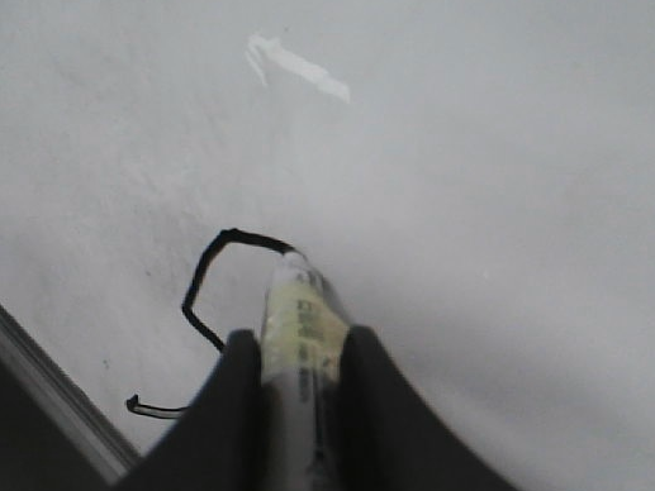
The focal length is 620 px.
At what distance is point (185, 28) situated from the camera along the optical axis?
0.21 meters

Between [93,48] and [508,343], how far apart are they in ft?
0.60

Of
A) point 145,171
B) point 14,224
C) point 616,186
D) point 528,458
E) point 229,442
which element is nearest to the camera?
point 229,442

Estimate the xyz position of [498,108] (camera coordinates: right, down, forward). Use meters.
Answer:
(0.044, -0.036, 0.162)

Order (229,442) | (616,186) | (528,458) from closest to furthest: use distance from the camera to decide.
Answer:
(229,442) → (616,186) → (528,458)

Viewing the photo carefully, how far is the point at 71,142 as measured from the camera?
0.809 ft

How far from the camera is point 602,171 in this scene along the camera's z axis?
0.499ft

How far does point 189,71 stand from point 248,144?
0.04m

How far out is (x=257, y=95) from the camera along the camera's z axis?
199 mm

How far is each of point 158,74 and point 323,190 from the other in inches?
3.09

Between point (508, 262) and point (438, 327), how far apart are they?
2.8cm

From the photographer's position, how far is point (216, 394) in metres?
0.09

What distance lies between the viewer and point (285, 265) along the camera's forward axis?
20.0 centimetres

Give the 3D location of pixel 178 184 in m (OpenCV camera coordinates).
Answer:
(-0.054, -0.022, 0.222)

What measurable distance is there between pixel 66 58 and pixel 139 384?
0.13 metres

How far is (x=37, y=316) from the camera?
0.27 m

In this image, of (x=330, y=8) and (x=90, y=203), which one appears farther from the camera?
(x=90, y=203)

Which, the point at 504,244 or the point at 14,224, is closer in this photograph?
the point at 504,244

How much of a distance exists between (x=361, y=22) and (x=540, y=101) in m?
0.06

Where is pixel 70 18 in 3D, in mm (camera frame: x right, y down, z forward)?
(-101, -89, 237)

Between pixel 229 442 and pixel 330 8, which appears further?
pixel 330 8

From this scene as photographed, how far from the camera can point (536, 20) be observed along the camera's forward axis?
0.15 m

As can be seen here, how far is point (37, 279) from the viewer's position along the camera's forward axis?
0.878 ft
